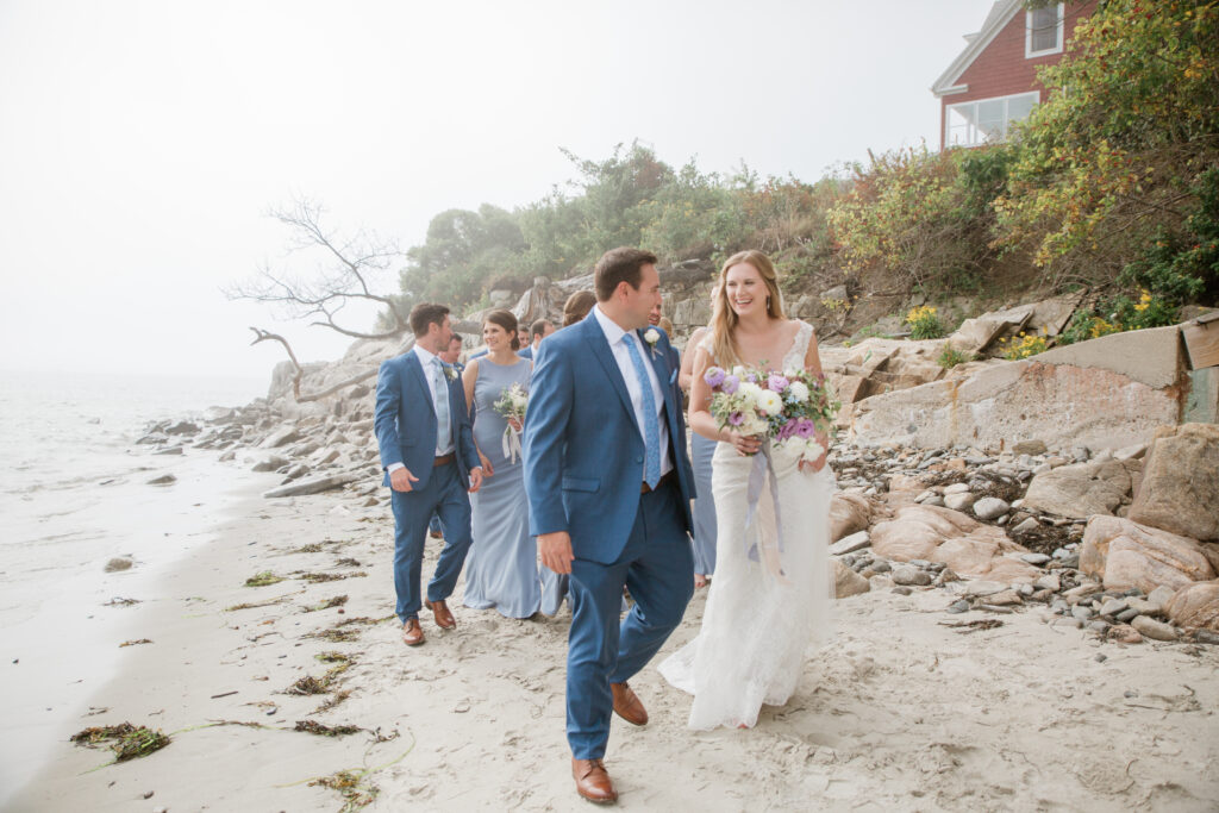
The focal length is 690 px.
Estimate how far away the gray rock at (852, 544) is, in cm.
602.7
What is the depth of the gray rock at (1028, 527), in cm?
588.3
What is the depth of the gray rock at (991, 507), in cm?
623.8
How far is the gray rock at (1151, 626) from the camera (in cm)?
394.5
